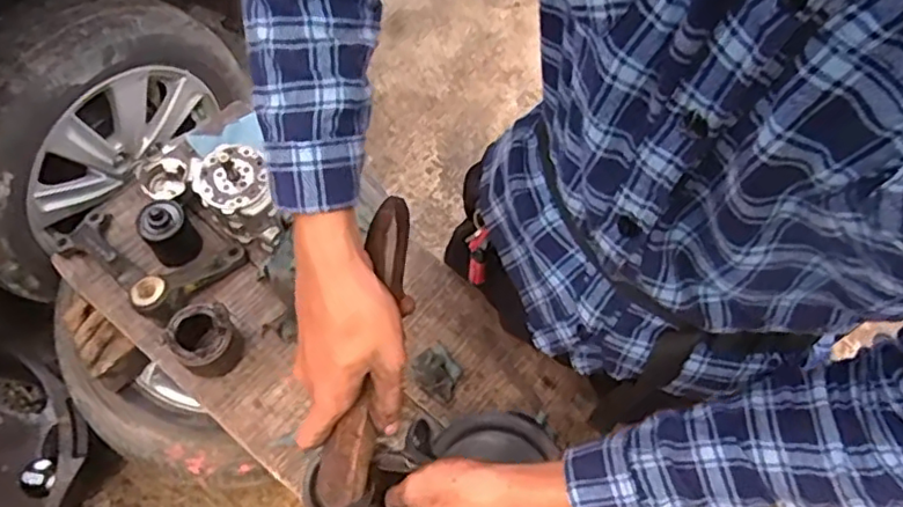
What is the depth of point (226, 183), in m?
0.851
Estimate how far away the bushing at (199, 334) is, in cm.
82.5
